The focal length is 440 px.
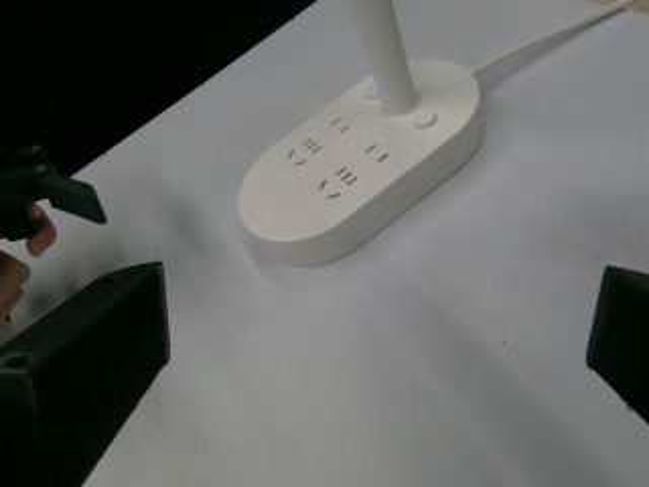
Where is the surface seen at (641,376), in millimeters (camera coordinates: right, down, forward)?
(57, 24, 78)

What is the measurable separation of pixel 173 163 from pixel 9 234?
0.507 ft

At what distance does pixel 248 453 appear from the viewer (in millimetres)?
227

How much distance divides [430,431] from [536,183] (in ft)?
0.499

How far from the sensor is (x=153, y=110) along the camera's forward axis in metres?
0.534

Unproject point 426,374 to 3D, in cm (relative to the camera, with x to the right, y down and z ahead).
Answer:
(5.0, 6.4, 21.5)

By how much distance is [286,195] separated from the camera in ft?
0.927

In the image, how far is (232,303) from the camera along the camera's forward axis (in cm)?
28.9

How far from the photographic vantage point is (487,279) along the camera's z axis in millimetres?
232

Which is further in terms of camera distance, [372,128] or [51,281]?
[51,281]

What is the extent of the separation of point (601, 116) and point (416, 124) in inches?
4.41

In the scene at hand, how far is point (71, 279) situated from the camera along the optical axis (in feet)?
1.203

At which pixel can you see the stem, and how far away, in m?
(382, 51), 0.251 m

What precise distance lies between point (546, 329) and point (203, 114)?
0.368 m

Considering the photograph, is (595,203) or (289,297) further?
(289,297)

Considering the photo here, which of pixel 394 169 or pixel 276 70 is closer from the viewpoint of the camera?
pixel 394 169

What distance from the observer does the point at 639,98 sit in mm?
261

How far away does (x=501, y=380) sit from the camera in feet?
0.659

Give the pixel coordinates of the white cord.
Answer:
(552, 35)
